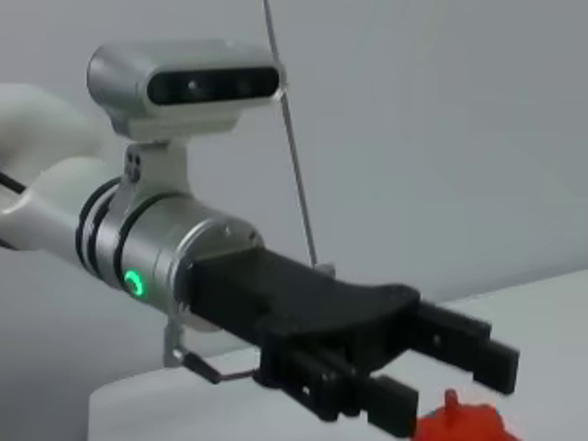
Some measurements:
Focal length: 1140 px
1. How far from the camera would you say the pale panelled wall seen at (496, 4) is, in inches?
35.8 inches
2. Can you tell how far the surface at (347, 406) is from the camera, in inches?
18.0 inches
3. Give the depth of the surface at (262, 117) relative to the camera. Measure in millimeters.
887 millimeters
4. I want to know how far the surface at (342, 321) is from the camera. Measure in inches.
18.9 inches
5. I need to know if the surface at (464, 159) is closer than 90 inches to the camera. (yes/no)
Yes
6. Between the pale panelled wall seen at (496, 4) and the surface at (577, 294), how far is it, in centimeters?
24.1 centimeters
